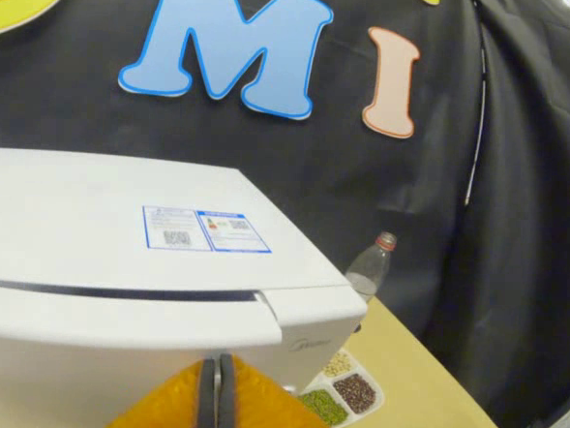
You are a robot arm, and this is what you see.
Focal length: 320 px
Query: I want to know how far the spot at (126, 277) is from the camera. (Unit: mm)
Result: 144 mm
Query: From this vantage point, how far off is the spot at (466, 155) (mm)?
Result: 759 mm
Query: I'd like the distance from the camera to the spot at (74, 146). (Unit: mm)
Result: 366 mm
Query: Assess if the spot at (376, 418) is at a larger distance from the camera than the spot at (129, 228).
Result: yep
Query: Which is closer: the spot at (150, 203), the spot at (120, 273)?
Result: the spot at (120, 273)
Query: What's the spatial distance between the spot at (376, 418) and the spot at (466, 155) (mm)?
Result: 756 mm
